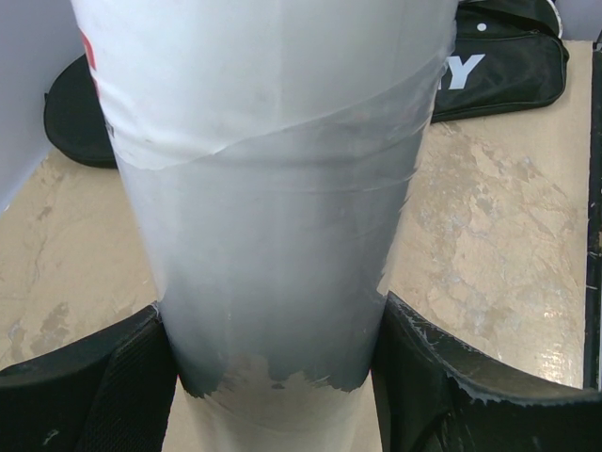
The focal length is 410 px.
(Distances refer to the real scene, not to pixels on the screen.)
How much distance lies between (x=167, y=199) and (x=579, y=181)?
462mm

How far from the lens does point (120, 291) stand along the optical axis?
452 mm

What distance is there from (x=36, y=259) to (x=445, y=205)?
49.1 cm

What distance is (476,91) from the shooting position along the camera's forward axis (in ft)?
1.522

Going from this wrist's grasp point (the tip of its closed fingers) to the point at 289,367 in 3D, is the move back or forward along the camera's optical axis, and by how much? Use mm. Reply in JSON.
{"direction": "back", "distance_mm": 48}

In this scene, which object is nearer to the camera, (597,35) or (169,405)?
(169,405)

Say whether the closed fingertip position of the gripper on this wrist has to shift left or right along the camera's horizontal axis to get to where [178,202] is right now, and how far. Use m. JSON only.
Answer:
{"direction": "left", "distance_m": 0.017}

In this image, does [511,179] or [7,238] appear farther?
[7,238]

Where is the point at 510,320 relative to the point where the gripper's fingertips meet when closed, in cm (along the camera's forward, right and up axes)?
(20.8, 19.3, -5.8)

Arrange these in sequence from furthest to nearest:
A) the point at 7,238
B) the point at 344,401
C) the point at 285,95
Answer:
the point at 7,238, the point at 344,401, the point at 285,95

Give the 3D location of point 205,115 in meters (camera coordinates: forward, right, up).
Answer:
(0.062, -0.015, 0.017)

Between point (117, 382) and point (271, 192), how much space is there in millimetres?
59

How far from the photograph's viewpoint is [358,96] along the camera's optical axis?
0.206 ft

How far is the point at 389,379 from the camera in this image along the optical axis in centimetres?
12.1

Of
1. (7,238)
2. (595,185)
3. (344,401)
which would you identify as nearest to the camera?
(344,401)

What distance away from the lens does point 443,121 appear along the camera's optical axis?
485 millimetres

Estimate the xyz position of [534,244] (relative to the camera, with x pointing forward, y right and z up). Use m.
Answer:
(0.387, 0.228, -0.018)

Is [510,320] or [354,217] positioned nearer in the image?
[354,217]

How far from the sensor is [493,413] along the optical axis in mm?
61

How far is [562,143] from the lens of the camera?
0.438 m

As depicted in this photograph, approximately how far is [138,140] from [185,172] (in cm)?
1.0

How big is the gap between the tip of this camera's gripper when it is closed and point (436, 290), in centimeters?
27.4

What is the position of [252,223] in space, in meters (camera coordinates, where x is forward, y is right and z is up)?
(0.073, -0.009, 0.000)

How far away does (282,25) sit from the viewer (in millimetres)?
55

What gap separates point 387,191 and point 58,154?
643 millimetres

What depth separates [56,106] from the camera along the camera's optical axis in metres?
0.574

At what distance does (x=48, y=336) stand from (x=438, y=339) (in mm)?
470
